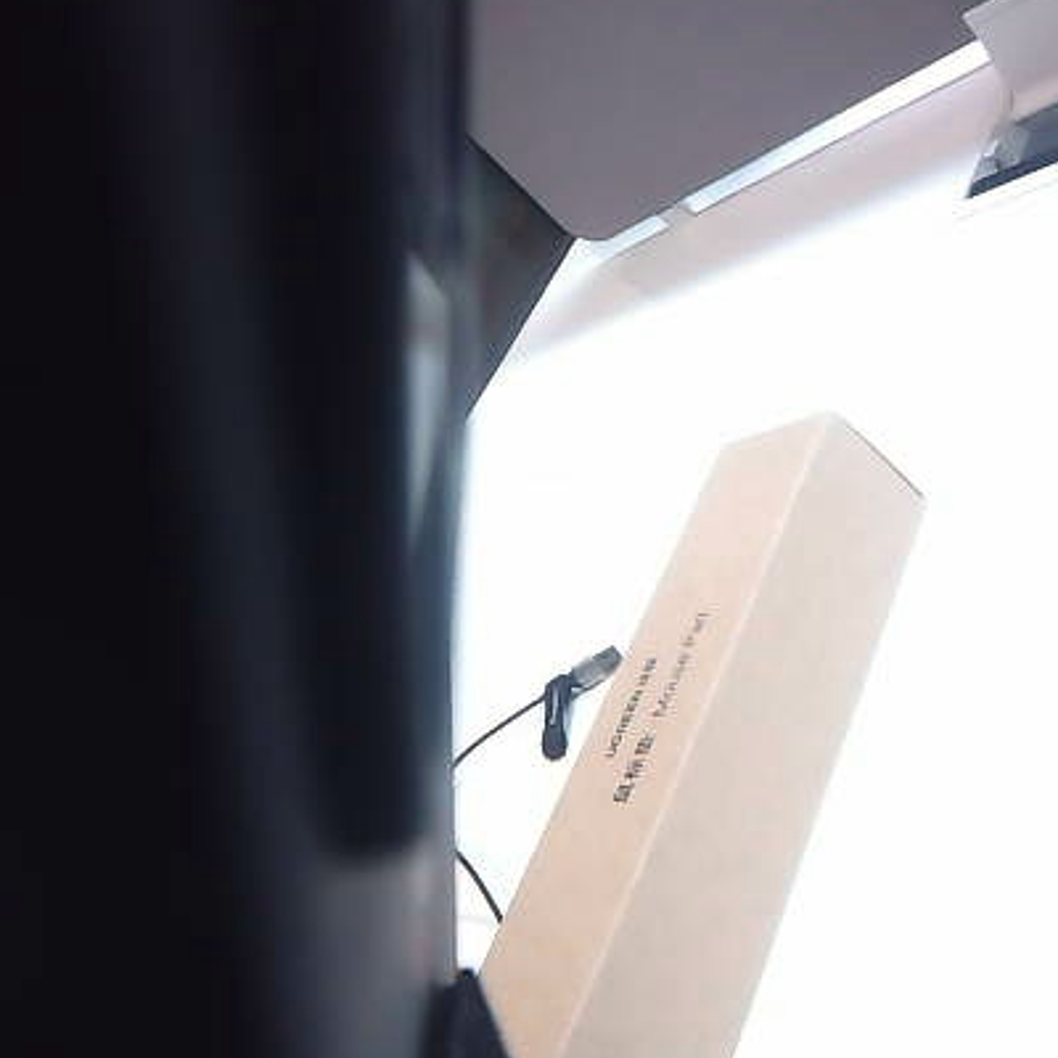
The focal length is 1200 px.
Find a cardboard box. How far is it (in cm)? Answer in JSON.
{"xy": [625, 964], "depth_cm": 40.1}
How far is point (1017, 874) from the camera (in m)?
0.38
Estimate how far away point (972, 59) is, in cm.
75.8
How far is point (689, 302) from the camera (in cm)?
87.0
